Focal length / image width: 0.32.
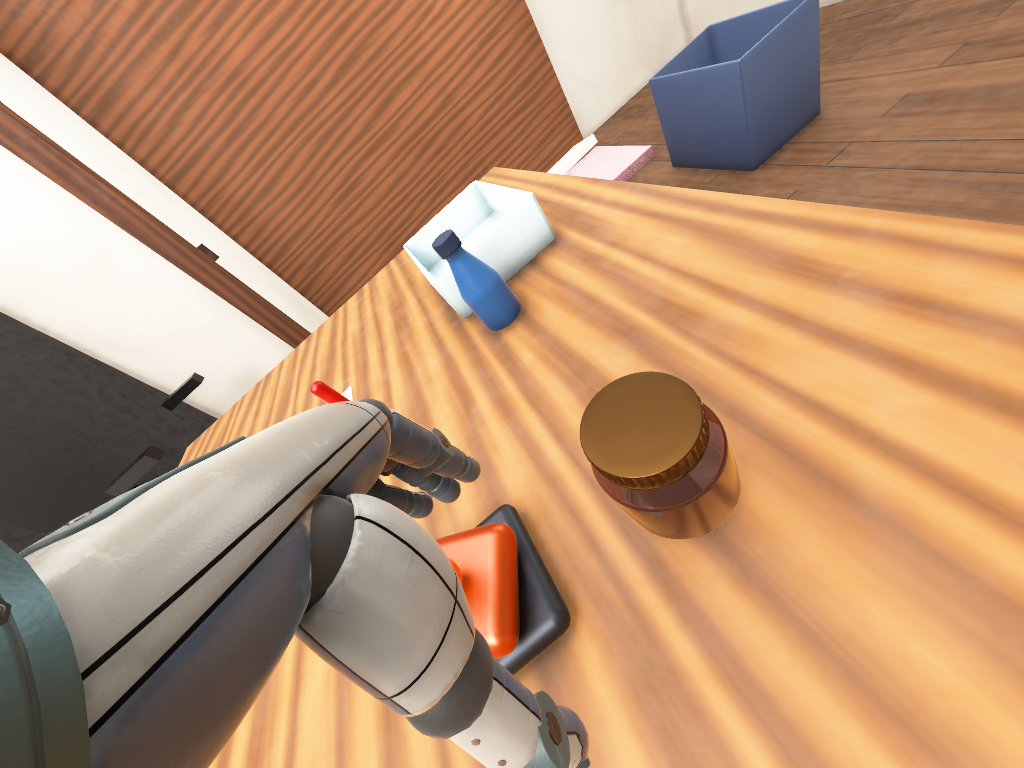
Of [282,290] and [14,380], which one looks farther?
[282,290]

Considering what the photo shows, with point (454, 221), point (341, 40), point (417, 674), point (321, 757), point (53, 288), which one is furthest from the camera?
point (341, 40)

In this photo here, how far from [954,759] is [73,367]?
2431 millimetres

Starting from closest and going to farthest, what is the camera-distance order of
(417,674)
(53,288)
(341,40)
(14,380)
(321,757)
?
(417,674) < (321,757) < (14,380) < (53,288) < (341,40)

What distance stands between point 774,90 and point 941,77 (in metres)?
0.529

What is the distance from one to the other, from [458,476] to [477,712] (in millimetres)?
106

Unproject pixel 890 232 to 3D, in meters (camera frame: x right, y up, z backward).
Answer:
(0.299, 0.119, -0.291)

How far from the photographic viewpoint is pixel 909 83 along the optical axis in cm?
136.9

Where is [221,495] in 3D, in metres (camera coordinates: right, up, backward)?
(-0.047, -0.018, -0.060)

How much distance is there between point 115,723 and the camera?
38 millimetres

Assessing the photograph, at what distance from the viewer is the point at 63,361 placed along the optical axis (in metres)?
1.510

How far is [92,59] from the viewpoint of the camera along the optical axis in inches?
67.21

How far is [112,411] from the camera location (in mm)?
1528

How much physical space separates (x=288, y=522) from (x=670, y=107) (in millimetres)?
2182

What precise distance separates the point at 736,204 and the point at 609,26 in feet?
10.226

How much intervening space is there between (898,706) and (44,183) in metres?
2.419

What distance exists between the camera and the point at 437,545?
87mm

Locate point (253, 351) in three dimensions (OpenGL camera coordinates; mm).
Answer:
(-1346, 169, -1923)

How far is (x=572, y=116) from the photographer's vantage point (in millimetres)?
2625

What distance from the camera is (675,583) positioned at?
23.5cm

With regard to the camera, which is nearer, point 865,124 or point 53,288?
point 865,124

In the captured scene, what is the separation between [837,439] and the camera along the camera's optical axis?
0.761 ft

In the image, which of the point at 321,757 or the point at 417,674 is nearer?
the point at 417,674
